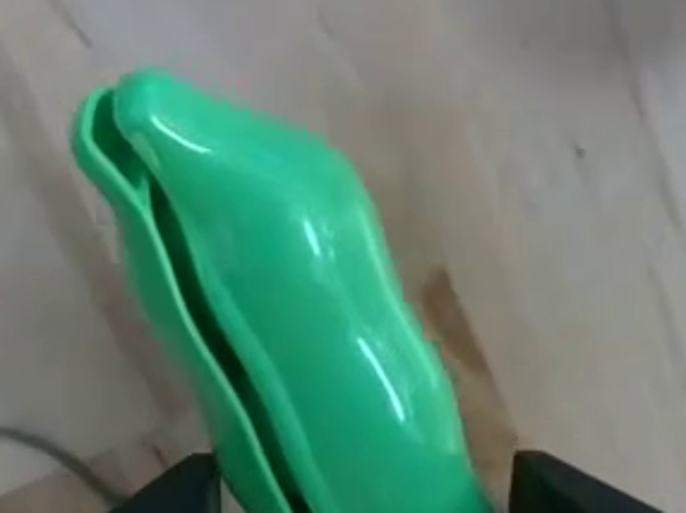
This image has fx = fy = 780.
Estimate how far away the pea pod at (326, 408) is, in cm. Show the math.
True size ≈ 3.1 cm
Edge pixels: (216, 459), (441, 357)
Apparent size = sqrt((441 - 216)^2 + (459 - 357)^2) = 247 px
Depth = focal length * true size / apparent size = 780 * 3.1 / 247 = 9.8 cm
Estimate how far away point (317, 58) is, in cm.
11.1
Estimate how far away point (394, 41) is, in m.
0.108
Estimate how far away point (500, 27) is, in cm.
10.6
